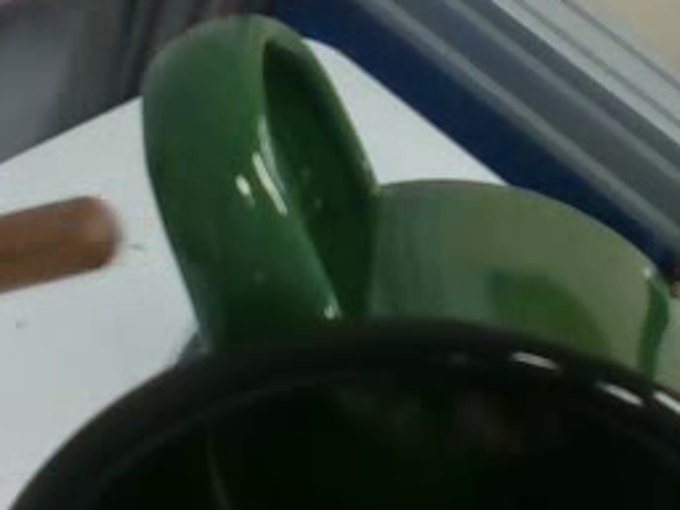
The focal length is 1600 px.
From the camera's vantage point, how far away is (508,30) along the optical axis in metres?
0.925

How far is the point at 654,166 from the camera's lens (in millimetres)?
898

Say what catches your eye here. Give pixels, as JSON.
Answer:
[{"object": "green mug", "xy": [428, 304]}]

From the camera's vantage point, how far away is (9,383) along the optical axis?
1.853 ft

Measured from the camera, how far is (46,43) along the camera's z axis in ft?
3.486

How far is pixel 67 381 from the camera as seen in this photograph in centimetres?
57.3

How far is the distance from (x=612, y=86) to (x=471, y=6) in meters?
0.099

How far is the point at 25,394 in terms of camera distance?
22.16 inches

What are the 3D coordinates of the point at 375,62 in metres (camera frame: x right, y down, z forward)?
(0.023, -0.123, 1.021)

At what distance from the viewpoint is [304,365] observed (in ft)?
0.450

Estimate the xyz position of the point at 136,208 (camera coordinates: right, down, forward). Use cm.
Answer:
(-8.0, -1.8, 64.5)

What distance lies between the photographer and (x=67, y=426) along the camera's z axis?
0.559 meters
